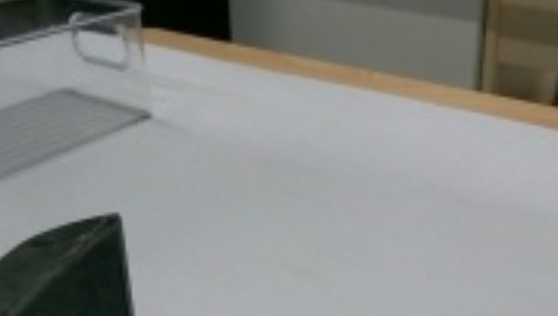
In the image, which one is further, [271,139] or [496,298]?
[271,139]

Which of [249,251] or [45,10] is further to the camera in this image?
[45,10]

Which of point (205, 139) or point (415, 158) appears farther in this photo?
point (205, 139)

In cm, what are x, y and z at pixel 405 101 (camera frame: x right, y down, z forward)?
(9.2, -4.0, 48.3)

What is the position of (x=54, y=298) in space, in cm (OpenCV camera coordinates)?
(-2.4, 1.6, 7.9)

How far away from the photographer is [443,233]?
322mm

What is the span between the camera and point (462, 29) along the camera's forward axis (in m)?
1.529

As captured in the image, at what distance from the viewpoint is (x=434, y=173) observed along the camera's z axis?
1.249ft

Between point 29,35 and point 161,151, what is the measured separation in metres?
0.094

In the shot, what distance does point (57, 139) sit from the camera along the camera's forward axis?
431mm

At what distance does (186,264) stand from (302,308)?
0.210 ft

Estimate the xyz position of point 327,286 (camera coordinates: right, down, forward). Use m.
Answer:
(0.022, 0.055, 0.290)

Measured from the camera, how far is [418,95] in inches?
21.99

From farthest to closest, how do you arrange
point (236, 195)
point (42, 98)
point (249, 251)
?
point (42, 98), point (236, 195), point (249, 251)

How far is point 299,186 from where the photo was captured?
37.8 centimetres

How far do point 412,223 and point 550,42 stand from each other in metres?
1.281

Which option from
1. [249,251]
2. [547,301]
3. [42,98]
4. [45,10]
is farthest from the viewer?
[45,10]

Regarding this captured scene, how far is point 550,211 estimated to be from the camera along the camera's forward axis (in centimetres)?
33.3

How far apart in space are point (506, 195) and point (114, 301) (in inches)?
11.71

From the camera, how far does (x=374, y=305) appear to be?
27.5cm

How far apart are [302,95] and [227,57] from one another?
0.177m

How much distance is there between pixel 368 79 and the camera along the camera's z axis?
1.936 ft

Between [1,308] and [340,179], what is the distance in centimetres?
31.4
